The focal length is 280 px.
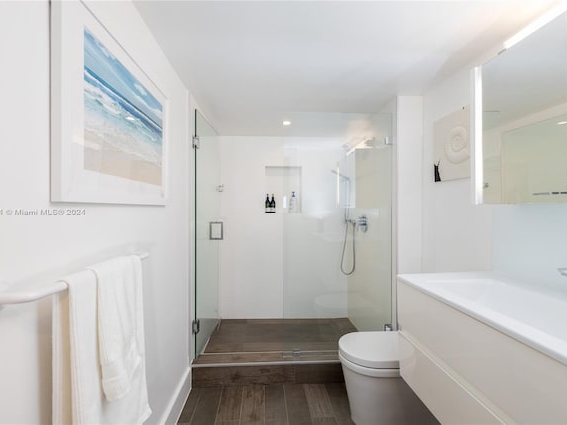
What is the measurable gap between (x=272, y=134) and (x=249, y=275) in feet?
5.22

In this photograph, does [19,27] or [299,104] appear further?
[299,104]

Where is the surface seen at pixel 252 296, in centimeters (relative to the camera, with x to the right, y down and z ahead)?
(-35, 93, 304)

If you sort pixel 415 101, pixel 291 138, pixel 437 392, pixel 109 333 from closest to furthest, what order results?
pixel 109 333, pixel 437 392, pixel 415 101, pixel 291 138

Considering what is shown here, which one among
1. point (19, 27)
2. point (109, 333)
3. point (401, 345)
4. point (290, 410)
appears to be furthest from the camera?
point (290, 410)

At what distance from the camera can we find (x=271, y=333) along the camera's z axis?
2615 millimetres

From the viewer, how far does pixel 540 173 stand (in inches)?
47.8

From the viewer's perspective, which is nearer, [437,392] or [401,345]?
[437,392]

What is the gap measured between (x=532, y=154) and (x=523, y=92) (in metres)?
0.29

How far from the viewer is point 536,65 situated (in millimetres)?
1242

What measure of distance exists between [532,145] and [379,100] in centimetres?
123

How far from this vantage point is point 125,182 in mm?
1100

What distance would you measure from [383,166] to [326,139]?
554mm

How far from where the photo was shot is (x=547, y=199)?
1.19 metres

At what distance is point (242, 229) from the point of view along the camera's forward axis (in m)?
3.13

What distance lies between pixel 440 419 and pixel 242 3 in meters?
1.89

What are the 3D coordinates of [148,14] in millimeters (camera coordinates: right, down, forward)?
(-608, -890, 1225)

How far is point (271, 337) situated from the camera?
2547mm

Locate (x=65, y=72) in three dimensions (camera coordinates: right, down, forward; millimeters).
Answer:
(-607, -390, 753)

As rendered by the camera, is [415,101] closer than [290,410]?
No

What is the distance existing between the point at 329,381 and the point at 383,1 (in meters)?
2.45

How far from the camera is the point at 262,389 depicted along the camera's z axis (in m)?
2.10

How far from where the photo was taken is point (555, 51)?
3.83ft
